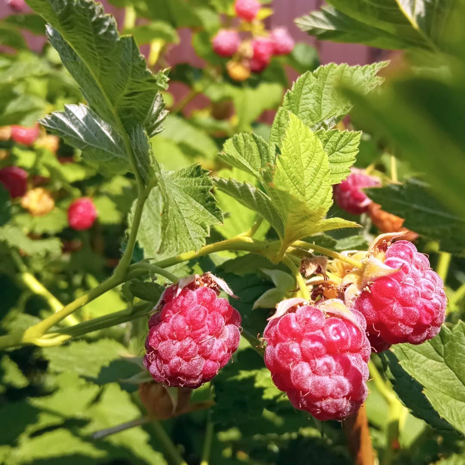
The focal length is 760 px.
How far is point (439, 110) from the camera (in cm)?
7.7
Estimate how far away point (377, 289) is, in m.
0.135
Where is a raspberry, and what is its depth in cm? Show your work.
Position in the image: (320, 358)
Edge pixels: (294, 299), (345, 417)
Span in pixels = √((345 - 294)² + (417 - 299)²) = 129 px
Physical span ≈ 2.2 cm
Distance from the camera = focal length · physical span / span in pixels = 760 · 2.2 / 129 = 13.0 cm
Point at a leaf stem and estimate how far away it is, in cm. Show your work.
Position in the image: (329, 253)
Edge pixels: (295, 241), (362, 265)
Span in pixels = √((362 - 295)² + (265 - 241)²) = 71 px
Physical span ≈ 1.3 cm
Distance from the camera = focal length · physical span / span in pixels = 760 · 1.3 / 71 = 13.9 cm
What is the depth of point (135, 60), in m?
0.127
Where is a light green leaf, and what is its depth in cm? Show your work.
Position in the image: (323, 97)
Edge pixels: (269, 135), (385, 61)
Span in pixels = √((385 - 269)² + (135 - 61)²) = 138 px
Physical span ≈ 2.7 cm
Distance from the camera = focal length · physical span / span in pixels = 760 · 2.7 / 138 = 14.9 cm
